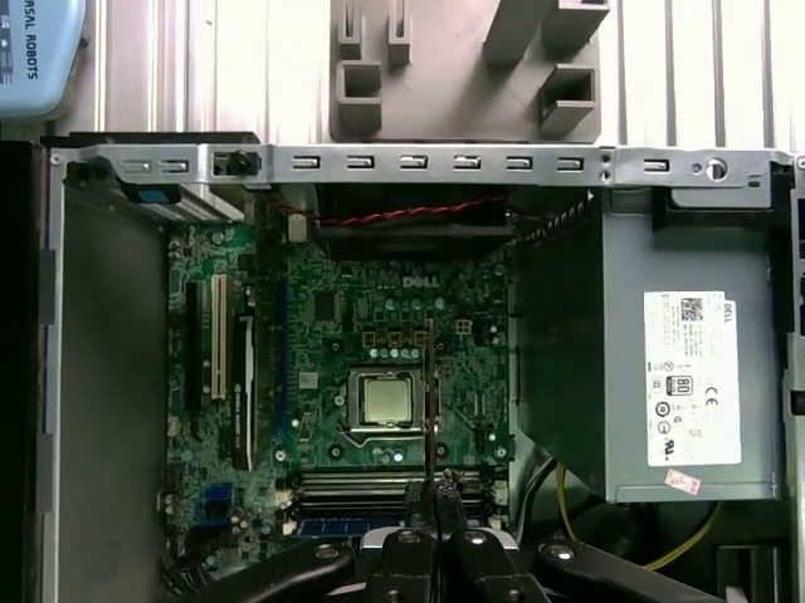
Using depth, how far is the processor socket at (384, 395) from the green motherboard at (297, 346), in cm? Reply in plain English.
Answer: The real-world distance between the processor socket at (384, 395) and the green motherboard at (297, 346) is approximately 7.1 cm.
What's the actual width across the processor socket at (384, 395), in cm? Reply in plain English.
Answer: The width across the processor socket at (384, 395) works out to 5.2 cm.
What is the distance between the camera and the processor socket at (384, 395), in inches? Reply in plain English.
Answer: The camera sees the processor socket at (384, 395) at a depth of 13.9 in.
